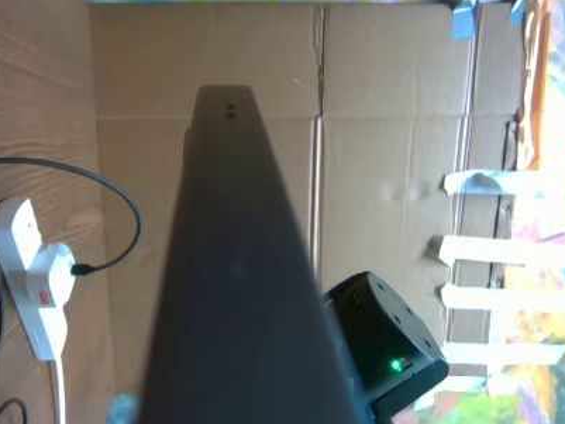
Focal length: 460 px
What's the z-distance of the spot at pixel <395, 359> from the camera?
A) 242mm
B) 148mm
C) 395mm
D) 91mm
A) 242mm
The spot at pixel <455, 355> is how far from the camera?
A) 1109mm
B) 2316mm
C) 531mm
A) 1109mm
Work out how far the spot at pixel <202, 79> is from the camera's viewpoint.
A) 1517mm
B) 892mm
B) 892mm
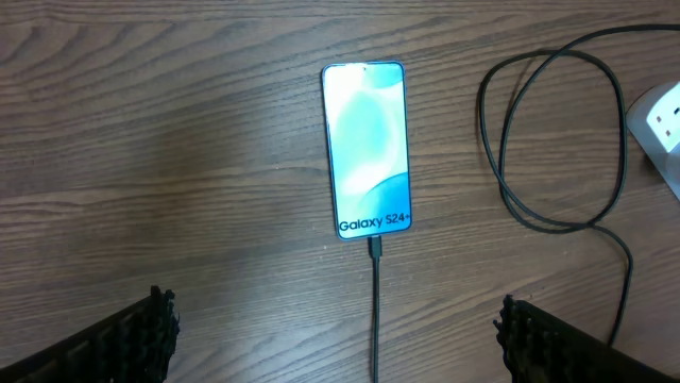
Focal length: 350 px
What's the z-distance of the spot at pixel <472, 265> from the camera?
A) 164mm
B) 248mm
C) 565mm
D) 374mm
D) 374mm
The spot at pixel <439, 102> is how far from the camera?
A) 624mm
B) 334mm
B) 334mm
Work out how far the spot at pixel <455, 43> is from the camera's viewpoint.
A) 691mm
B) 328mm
B) 328mm
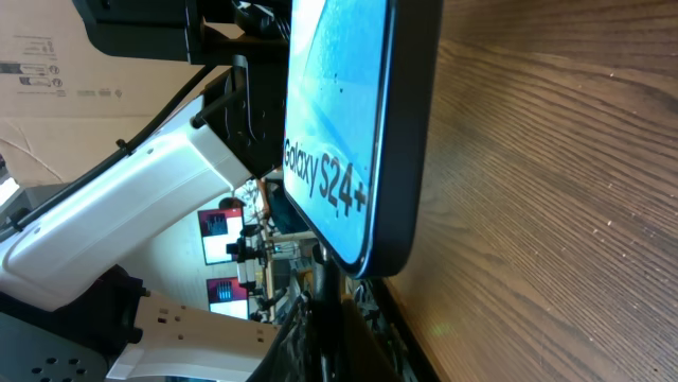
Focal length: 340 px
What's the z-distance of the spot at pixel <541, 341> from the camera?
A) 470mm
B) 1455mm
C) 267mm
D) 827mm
C) 267mm
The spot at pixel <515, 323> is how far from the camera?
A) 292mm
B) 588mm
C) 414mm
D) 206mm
A) 292mm
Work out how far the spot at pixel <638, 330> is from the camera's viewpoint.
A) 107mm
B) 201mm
B) 201mm
